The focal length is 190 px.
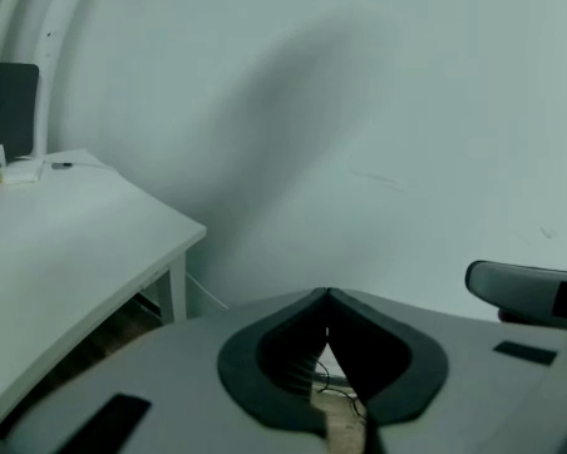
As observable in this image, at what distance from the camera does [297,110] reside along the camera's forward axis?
0.36 meters

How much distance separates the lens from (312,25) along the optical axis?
0.27 m

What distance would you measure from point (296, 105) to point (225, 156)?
8.18 inches

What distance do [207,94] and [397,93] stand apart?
0.44 m

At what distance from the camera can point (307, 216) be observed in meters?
0.46

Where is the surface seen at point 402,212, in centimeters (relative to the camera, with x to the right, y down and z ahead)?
(28.0, -2.8, 39.5)

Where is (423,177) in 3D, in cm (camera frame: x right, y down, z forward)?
(31.6, -10.7, 34.7)

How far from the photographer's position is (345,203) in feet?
1.38

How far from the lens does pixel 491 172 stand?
287 mm

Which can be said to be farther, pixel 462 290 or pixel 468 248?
pixel 462 290

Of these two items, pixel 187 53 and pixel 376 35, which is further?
pixel 187 53

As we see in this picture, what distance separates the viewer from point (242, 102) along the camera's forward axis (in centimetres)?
38.0

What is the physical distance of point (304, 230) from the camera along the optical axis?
47.7 centimetres

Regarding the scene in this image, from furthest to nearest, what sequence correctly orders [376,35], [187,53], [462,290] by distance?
[462,290]
[187,53]
[376,35]

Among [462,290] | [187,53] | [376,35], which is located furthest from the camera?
[462,290]

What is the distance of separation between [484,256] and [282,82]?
733 millimetres

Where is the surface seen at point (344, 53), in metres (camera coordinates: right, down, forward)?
(0.109, -0.359, 0.282)

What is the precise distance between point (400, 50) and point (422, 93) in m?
0.11

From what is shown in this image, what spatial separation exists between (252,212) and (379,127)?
0.36m

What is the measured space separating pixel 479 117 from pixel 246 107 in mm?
557

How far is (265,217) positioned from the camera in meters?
0.49

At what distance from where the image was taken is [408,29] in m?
0.21

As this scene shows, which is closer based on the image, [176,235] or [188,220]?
[176,235]
